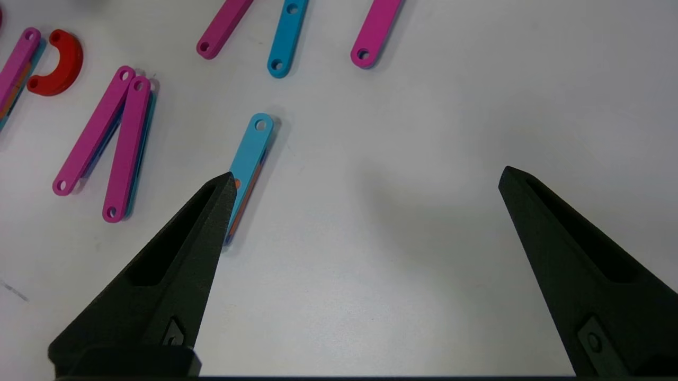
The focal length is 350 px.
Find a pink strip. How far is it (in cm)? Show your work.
Position in the image: (92, 135)
Edges: (58, 195), (131, 67)
Size in the image = sqrt((131 - 58)^2 + (195 - 67)^2) = 147 px
True size: about 12.9 cm
Depth = focal length * true size / size in the image = 350 * 12.9 / 147 = 30.7 cm
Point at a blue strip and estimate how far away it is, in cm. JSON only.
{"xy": [290, 23], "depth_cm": 28.3}
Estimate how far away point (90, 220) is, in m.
0.30
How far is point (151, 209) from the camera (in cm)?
29.2
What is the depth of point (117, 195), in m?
0.29
